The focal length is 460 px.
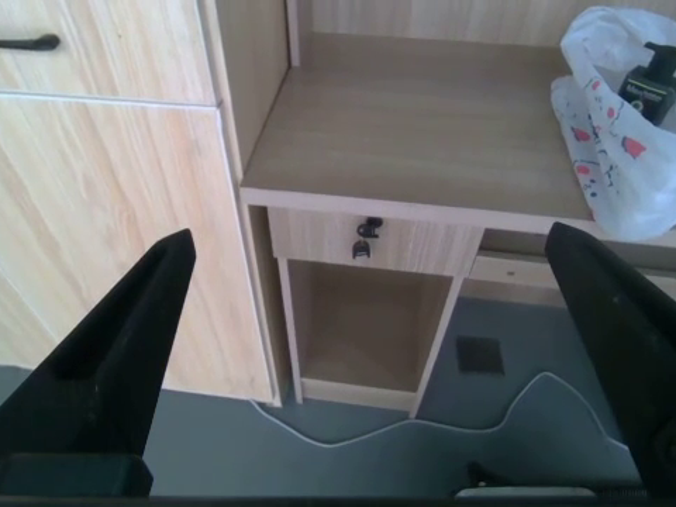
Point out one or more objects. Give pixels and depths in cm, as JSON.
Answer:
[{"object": "bag", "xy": [635, 120], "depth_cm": 46.0}]

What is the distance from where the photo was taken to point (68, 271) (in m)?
0.684

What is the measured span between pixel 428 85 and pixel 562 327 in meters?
0.733

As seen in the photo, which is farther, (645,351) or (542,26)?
(542,26)

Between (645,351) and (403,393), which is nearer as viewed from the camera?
(645,351)

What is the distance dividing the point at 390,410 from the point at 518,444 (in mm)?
268

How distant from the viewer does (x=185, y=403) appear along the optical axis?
99.5 cm

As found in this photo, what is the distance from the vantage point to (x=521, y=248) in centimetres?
60.8

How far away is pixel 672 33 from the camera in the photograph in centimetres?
60.6

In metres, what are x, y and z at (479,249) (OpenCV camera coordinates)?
(0.182, -0.004, 0.611)

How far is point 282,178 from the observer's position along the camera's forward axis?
558 millimetres

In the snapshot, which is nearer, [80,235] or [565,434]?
[80,235]

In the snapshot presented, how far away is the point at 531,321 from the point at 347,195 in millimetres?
793

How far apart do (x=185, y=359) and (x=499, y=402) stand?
2.191 feet

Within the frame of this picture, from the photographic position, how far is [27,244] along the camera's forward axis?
650mm

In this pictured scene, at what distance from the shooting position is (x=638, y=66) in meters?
0.570

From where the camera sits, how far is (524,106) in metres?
0.674

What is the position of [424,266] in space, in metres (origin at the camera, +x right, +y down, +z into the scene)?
(0.114, 0.019, 0.625)
